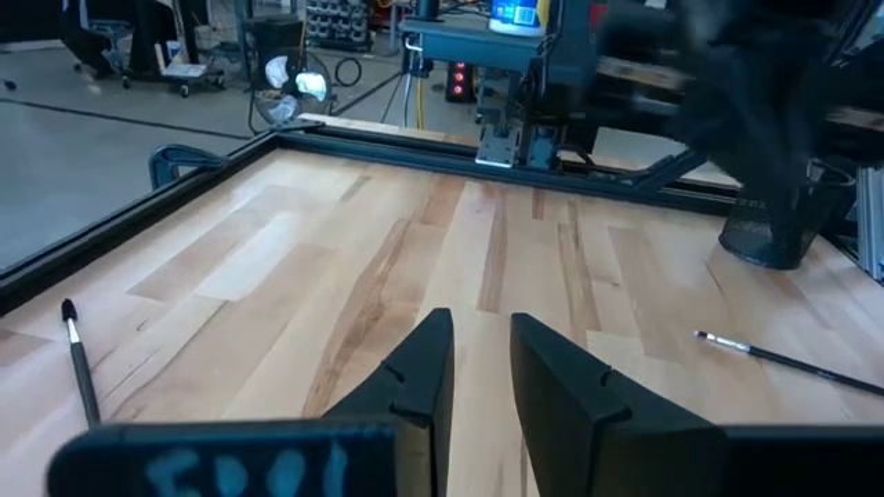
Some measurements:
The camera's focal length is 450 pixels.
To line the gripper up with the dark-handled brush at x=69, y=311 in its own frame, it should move 10.8 in to the left and 3.5 in down.
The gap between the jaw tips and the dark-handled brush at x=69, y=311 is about 13.4 in.
